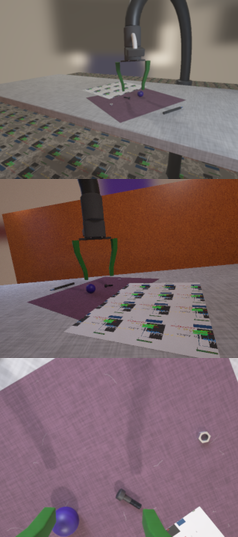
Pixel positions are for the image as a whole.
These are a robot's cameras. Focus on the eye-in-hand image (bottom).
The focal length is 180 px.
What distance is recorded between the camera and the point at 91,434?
17.9 cm

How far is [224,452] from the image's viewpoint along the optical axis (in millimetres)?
182

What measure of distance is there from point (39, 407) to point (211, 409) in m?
0.161

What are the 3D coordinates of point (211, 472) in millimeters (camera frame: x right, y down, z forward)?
(92, 25, 186)

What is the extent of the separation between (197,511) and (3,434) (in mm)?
212

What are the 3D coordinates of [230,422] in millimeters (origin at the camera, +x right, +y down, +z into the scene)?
(104, -24, 176)

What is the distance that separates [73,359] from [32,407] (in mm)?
59

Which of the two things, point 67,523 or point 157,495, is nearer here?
point 67,523

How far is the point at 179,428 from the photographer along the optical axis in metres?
0.177

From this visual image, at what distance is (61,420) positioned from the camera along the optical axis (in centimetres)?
17.6

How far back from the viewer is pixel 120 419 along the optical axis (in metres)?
0.176

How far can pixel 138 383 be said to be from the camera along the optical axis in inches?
6.66

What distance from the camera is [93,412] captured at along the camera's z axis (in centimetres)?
17.4

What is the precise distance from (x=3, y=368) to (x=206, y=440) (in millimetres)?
200

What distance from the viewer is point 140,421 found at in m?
0.176

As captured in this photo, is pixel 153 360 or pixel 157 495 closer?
pixel 153 360
